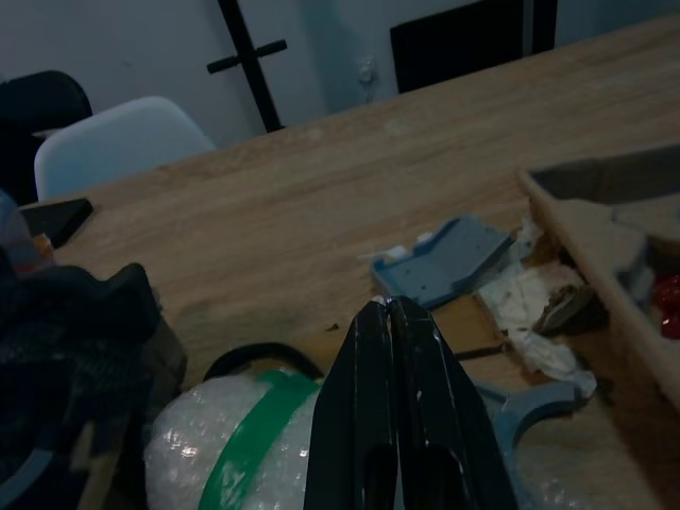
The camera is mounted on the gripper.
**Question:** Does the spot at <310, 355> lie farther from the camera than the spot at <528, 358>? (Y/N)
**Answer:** Y

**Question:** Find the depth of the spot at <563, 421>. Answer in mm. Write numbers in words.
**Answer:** one hundred ninety-eight millimetres

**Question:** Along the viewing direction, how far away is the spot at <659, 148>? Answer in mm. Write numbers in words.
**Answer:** two hundred forty-six millimetres

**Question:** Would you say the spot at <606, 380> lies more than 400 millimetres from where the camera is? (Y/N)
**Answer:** N

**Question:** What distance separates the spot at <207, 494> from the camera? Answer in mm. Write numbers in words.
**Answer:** one hundred forty-six millimetres

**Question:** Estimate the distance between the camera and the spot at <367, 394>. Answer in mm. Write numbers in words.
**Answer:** seventy-four millimetres

